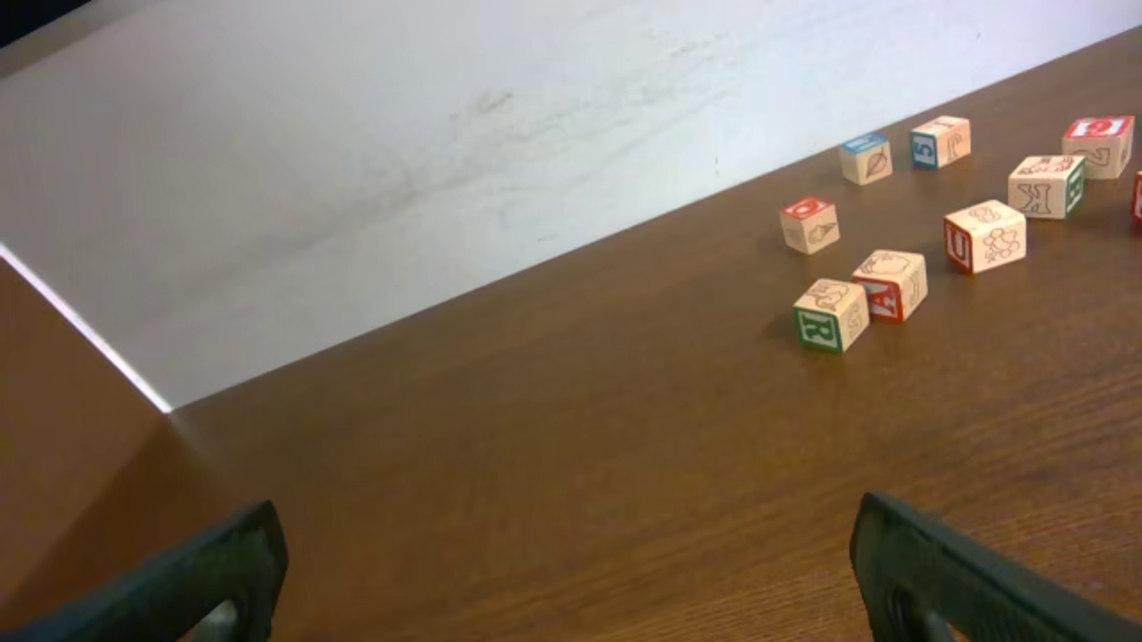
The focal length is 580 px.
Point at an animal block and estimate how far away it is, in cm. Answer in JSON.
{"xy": [1100, 136], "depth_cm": 37.2}
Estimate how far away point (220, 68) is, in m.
0.51
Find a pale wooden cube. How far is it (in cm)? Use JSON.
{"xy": [889, 275], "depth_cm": 34.0}
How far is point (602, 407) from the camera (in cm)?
39.2
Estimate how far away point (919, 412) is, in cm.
29.1
